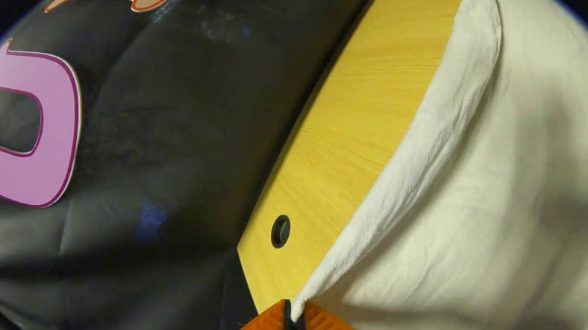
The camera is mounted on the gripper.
Estimate the distance between the camera and the yellow counter near (357, 126). I need it in centimeters. Digits only.
30.4
In this picture, how far from the camera is the spot at pixel (117, 255)? I need it in centimeters. Digits only.
30.0
Which sits closer to the camera, the spot at pixel (139, 123) or the spot at pixel (281, 31), in this frame?
spot at pixel (139, 123)
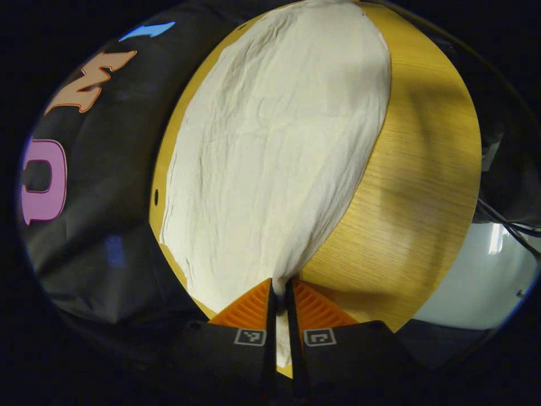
Estimate the distance between the camera and the white trousers near (274, 153). I need it in centimeters. Digits only.
13.9
In this picture, how far from the camera is the wooden table near (420, 186)? I need it in centimeters. Digits only.
7.3
Which sits closer to the camera, the spot at pixel (266, 106) or the spot at pixel (235, 80), in this frame?
spot at pixel (266, 106)
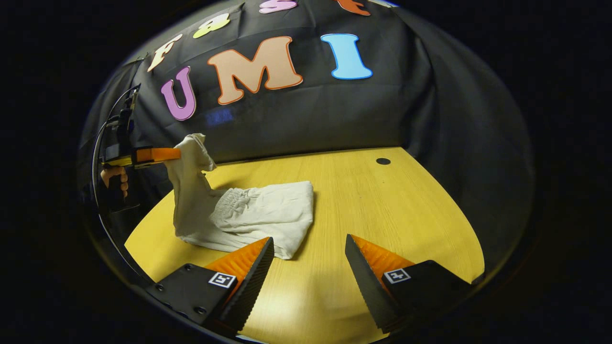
Estimate the distance between the camera and the spot at pixel (270, 78). I need it in centimeters. Digits only.
44.6
In this picture, how far from the camera is the spot at pixel (330, 255)? I need it in centimeters. Digits only.
24.9
Which sits closer to the camera, the spot at pixel (401, 95) or the spot at pixel (370, 274), in this frame?
spot at pixel (370, 274)
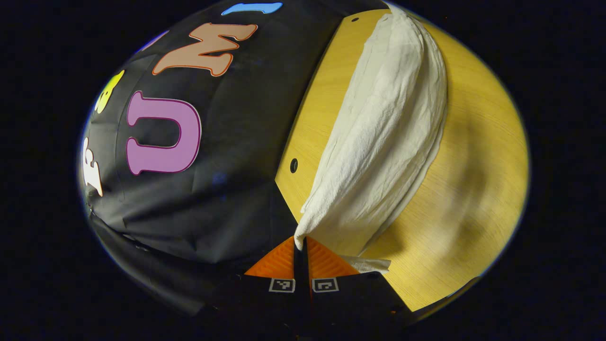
Estimate the distance between the camera and the spot at pixel (296, 58). I need it in centimeters. Digits only.
40.3
In this picture, how far from the camera is the spot at pixel (317, 179)? I need it in centimeters. Digits only.
40.5
Which sits closer to the camera, the spot at pixel (392, 253) or the spot at pixel (248, 142), in this frame?
spot at pixel (392, 253)
